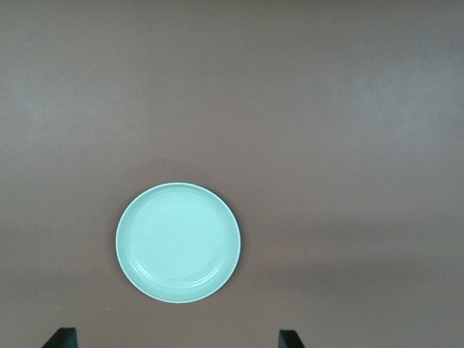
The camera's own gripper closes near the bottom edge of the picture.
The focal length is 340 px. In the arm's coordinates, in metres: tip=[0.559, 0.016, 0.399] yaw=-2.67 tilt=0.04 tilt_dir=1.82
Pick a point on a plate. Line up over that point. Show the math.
Plate: at (178, 236)
Where the gripper would land: (196, 213)
Error right in the picture ≈ -0.029 m
Error up in the picture ≈ -0.038 m
Picture right, in the arm's axes = (cos(yaw), sin(yaw)) = (cos(-2.67), sin(-2.67)) = (-0.891, -0.454)
Picture up, in the arm's axes = (-sin(yaw), cos(yaw)) = (0.454, -0.891)
Move = error right × picture right + error up × picture up = -0.029 × (-0.891, -0.454) + (-0.038) × (0.454, -0.891) = (0.009, 0.047) m
Target = tip + move = (0.559, 0.016) + (0.009, 0.047) = (0.568, 0.063) m
Length of the move = √(0.009² + 0.047²) = 0.048 m
Lined up before moving (within 0.02 m)? 0.048 ≥ 0.02, so no
